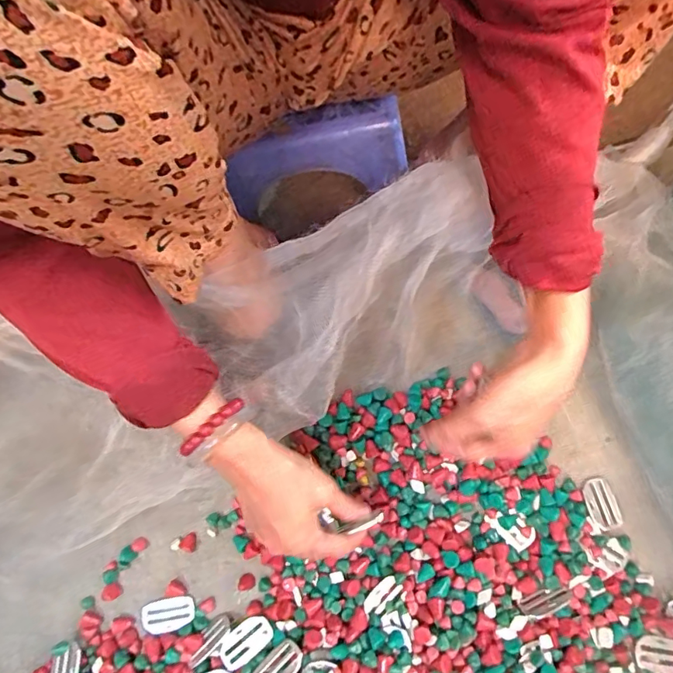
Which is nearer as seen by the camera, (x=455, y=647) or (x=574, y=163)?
(x=574, y=163)

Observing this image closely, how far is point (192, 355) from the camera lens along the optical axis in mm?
371

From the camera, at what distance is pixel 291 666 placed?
392mm

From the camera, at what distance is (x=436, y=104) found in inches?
31.02

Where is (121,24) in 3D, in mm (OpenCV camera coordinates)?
(-72, -105, 187)

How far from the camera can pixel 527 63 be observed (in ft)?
0.90

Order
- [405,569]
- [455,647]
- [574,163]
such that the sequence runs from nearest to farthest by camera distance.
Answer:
[574,163] → [455,647] → [405,569]

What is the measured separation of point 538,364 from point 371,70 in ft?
0.93

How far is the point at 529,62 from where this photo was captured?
0.28 metres

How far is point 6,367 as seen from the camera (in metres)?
0.52

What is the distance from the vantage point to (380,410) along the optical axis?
0.46 m

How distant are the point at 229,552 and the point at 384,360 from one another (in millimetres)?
230

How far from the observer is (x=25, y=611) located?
449 mm

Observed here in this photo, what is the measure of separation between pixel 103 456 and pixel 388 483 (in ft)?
0.86

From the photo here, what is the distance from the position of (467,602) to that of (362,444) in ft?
0.54

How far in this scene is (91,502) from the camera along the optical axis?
0.45 m

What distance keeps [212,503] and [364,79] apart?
406mm

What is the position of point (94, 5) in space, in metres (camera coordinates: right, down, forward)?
(-0.075, -0.104, 0.176)

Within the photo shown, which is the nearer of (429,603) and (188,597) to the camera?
(429,603)

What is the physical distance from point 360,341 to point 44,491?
0.33 metres

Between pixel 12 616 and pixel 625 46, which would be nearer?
pixel 625 46

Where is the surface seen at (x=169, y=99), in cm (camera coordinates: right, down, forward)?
(-6.6, -9.5, 21.9)

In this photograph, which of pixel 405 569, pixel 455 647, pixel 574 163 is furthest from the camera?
pixel 405 569
